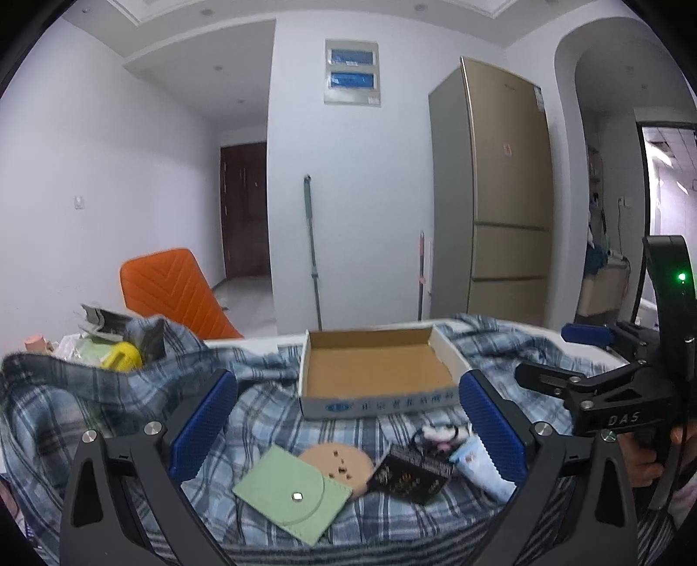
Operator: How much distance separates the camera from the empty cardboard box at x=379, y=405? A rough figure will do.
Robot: 31 centimetres
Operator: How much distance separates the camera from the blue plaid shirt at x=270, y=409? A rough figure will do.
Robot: 33 centimetres
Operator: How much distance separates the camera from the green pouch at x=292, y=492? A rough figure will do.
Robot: 19 centimetres
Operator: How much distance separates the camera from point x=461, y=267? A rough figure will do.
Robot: 119 centimetres
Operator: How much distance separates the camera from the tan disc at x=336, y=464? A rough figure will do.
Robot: 23 centimetres
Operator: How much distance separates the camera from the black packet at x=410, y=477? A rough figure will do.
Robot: 19 centimetres
